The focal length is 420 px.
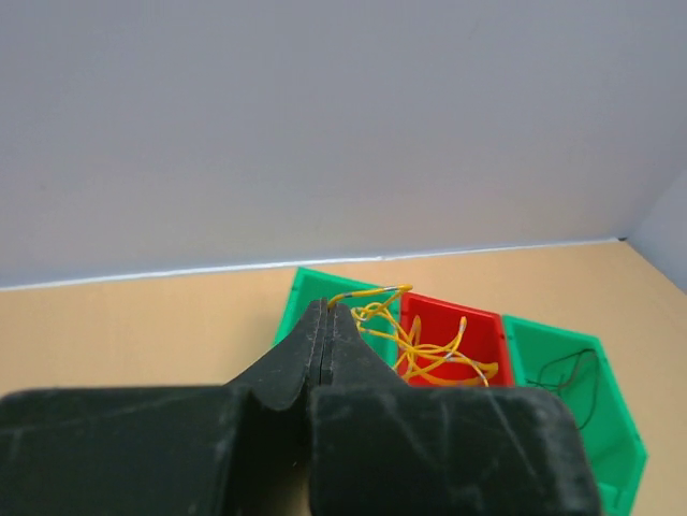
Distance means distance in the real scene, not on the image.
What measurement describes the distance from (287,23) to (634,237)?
79.1 centimetres

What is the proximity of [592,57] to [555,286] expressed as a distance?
333 millimetres

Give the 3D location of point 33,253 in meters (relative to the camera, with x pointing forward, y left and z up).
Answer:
(0.463, 0.348, 0.012)

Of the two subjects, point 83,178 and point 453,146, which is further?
point 453,146

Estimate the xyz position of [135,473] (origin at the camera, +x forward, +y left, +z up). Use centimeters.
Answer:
(2.9, 1.5, -1.5)

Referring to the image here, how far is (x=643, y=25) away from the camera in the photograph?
497mm

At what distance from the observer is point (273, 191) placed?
50.6cm

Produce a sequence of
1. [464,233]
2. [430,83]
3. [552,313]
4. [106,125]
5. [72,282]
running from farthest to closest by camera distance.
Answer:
[464,233] → [552,313] → [72,282] → [430,83] → [106,125]

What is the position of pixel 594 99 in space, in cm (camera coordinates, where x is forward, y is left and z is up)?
(55.6, -33.1, 22.0)

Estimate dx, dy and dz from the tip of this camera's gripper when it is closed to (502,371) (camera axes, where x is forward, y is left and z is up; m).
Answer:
(0.275, -0.165, -0.093)

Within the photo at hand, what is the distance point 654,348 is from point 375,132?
0.514 meters

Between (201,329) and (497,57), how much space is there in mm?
457

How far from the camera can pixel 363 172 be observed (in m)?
0.527

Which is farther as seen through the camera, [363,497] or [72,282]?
[72,282]

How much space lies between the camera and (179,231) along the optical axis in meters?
0.504

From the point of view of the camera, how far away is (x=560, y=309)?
0.632 meters

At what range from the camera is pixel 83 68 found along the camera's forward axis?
35.6 centimetres

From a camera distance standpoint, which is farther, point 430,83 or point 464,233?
point 464,233

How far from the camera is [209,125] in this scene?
42.5 centimetres

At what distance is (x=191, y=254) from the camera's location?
0.533 meters

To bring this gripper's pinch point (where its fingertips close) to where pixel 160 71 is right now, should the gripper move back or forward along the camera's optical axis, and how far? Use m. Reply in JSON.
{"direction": "forward", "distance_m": 0.226}

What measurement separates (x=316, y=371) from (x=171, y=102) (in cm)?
39.3

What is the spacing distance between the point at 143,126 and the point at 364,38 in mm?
233

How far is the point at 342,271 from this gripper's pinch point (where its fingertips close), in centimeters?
45.2

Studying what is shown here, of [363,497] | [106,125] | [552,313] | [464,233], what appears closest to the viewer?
[363,497]

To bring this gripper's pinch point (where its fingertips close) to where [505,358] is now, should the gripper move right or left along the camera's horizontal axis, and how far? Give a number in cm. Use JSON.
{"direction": "right", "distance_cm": 17.1}

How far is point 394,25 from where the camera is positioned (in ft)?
1.344
